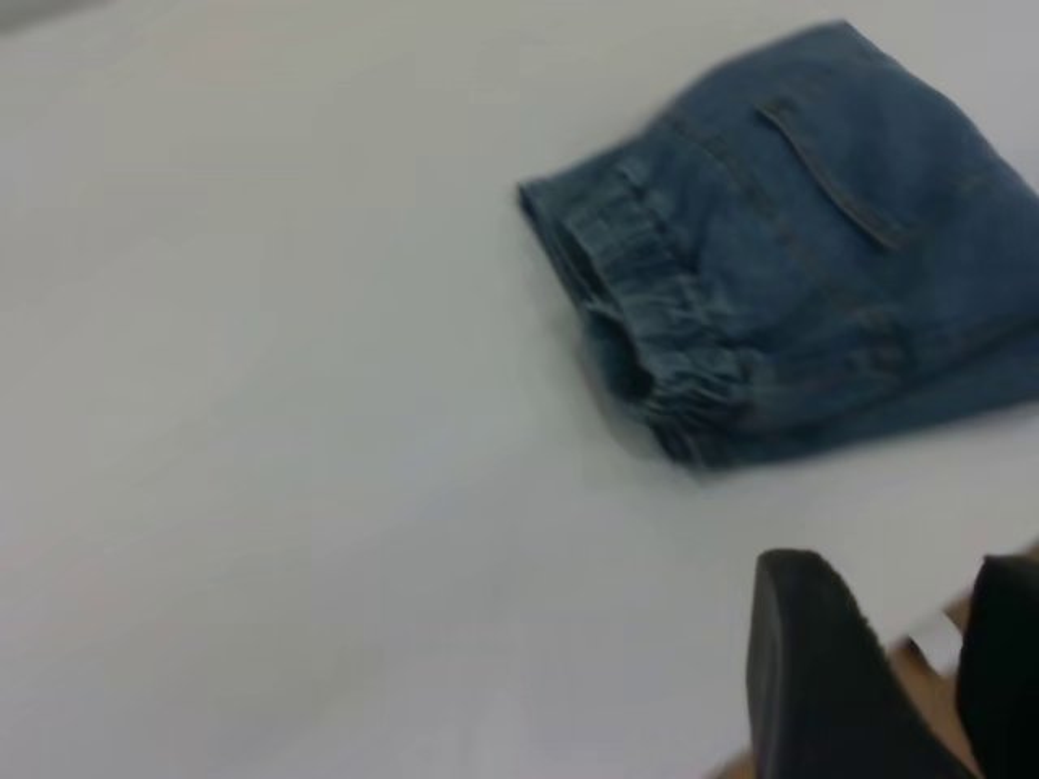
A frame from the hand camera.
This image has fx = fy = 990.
Input: How wide does the waistband measure, in m?
Output: Something like 0.058 metres.
Input: How far is the pants from where the picture was taken, in m?
Output: Close to 0.510 metres.
Input: How long would a straight line from the pants at (812, 260) to the waistband at (648, 309) be, in m?
Output: My estimate is 0.093 metres.
Input: How far off is the waistband from whoever took this picture, in m?
Output: Roughly 0.487 metres.
